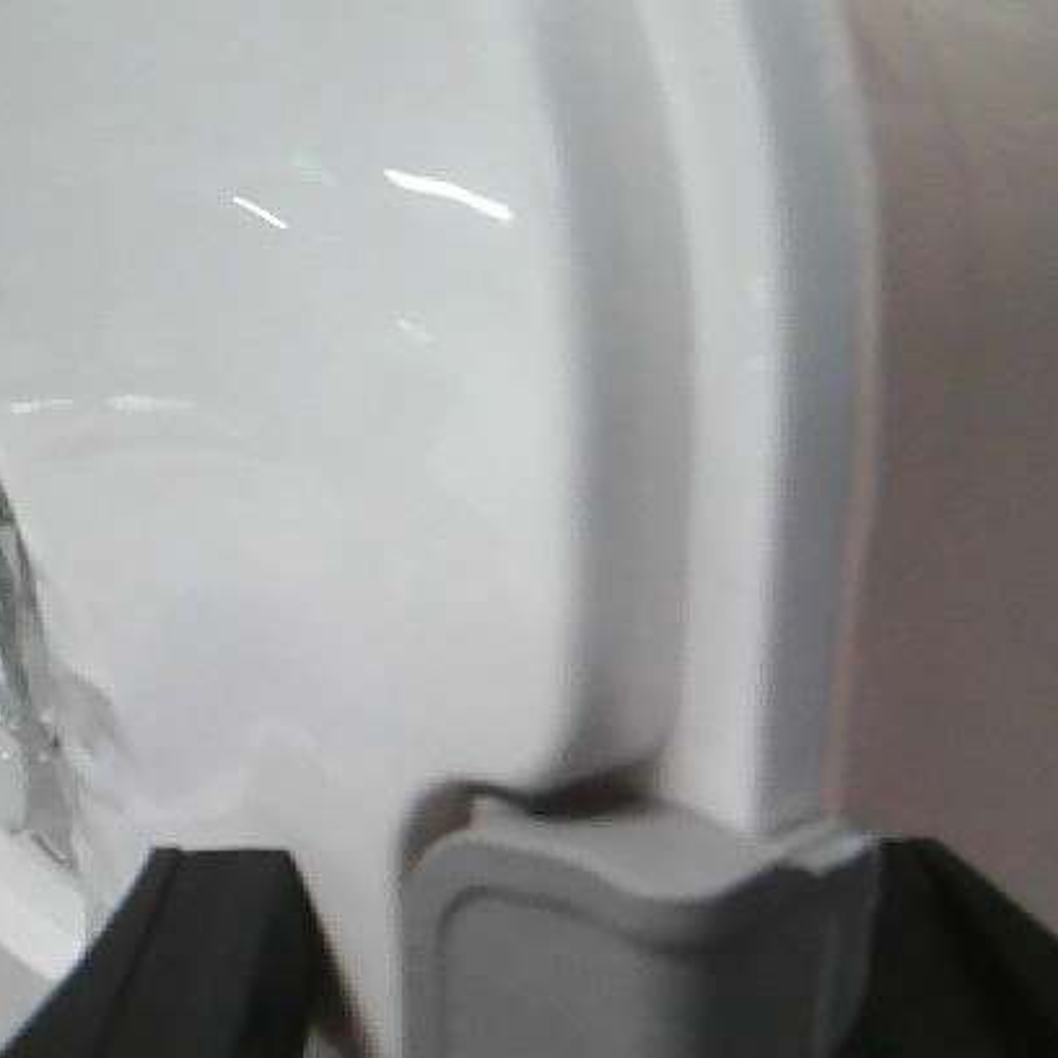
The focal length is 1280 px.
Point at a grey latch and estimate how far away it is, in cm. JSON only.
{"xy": [636, 984], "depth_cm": 8.1}
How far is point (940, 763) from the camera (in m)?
0.10
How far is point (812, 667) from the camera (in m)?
0.09
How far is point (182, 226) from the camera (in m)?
0.10
